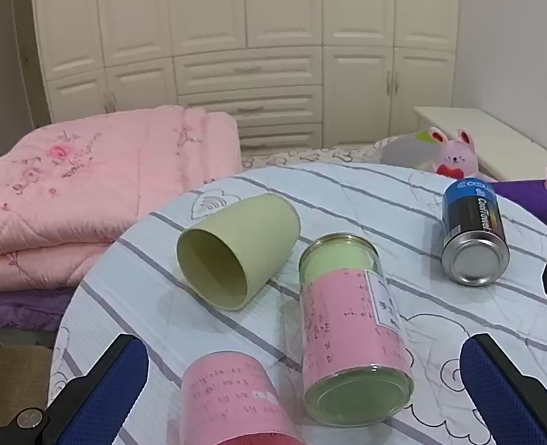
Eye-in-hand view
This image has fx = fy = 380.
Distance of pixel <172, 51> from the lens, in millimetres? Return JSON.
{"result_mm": 1806}

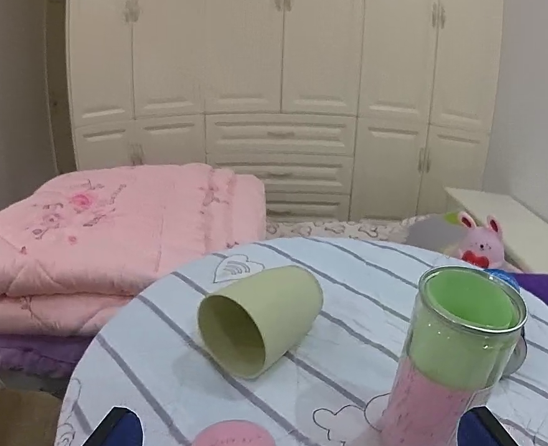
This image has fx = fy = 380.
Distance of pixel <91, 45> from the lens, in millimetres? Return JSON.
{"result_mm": 1817}

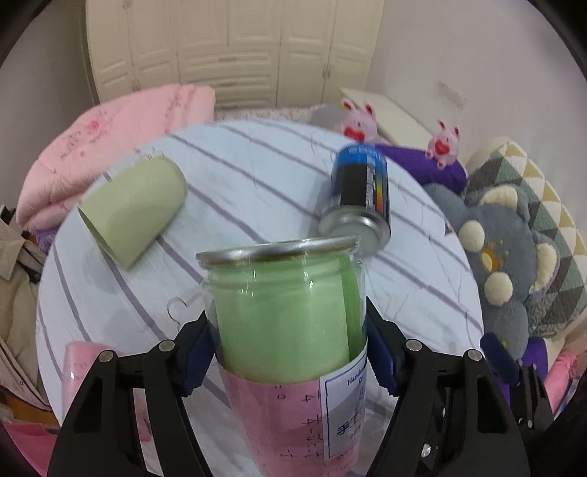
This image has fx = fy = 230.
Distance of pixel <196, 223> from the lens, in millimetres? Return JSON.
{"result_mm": 220}

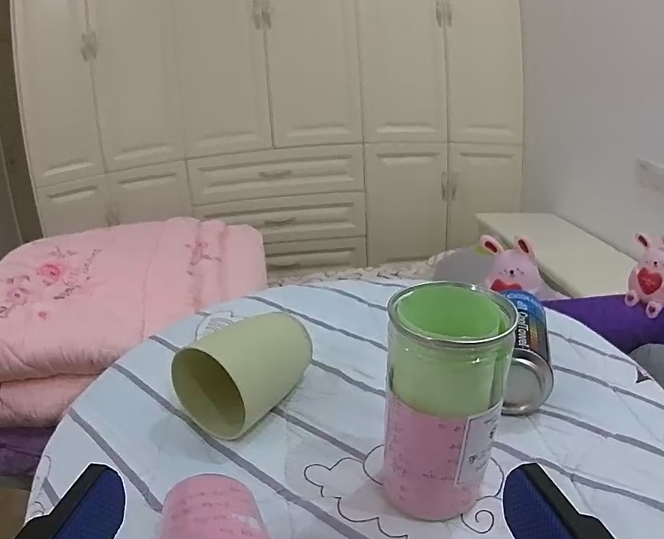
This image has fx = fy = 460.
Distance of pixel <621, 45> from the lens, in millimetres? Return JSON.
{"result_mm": 1224}

